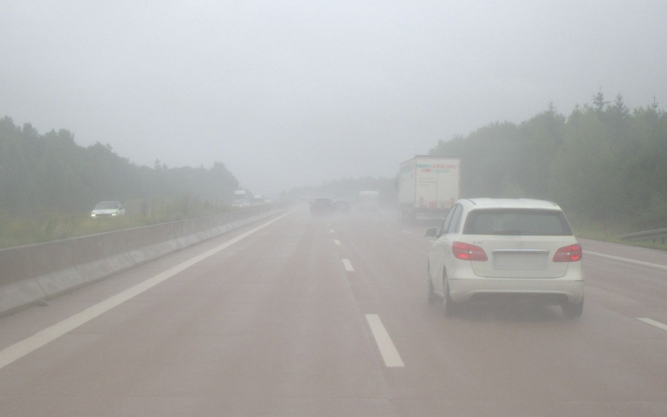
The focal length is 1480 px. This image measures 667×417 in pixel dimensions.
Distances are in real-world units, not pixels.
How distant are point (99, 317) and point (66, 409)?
775 centimetres

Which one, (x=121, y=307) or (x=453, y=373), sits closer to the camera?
(x=453, y=373)

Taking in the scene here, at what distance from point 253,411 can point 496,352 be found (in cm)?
677

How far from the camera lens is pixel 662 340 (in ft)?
55.7

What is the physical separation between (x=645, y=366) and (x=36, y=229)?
372 inches

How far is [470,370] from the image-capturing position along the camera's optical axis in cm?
1700

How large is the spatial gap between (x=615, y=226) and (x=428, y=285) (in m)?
2.26

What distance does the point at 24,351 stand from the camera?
1429 cm

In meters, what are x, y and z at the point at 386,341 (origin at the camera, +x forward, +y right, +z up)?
(15.72, 0.56, -1.40)

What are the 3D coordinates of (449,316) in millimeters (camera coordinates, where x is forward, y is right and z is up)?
(16936, 1324, -1226)

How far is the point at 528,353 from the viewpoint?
670 inches

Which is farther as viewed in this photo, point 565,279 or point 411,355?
point 565,279

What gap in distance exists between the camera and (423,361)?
14243 millimetres

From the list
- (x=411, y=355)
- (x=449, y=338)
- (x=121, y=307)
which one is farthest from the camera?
(x=121, y=307)

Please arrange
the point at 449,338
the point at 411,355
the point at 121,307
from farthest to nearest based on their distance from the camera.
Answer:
1. the point at 121,307
2. the point at 449,338
3. the point at 411,355

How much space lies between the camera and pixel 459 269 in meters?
17.0

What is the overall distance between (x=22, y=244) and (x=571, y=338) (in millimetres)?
8149

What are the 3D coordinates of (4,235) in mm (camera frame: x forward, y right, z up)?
(21235, -4736, -378)

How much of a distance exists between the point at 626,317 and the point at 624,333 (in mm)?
186

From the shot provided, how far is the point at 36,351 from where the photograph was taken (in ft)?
47.4

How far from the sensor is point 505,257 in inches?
670

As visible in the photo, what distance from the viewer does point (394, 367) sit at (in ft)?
43.4
